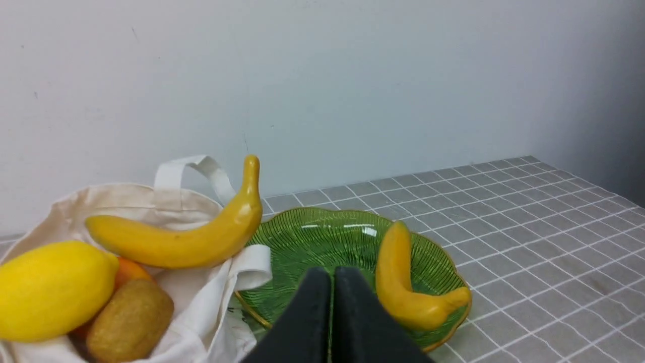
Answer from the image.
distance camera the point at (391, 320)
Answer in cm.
Roughly 8.8 centimetres.
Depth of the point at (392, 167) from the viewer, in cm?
It's roughly 77.7 centimetres from the lens.
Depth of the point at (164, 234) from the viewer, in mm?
376 millimetres or so.
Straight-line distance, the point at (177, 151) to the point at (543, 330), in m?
roughly 0.463 metres
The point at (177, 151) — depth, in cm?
Around 56.4 centimetres.
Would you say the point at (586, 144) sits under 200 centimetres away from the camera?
yes
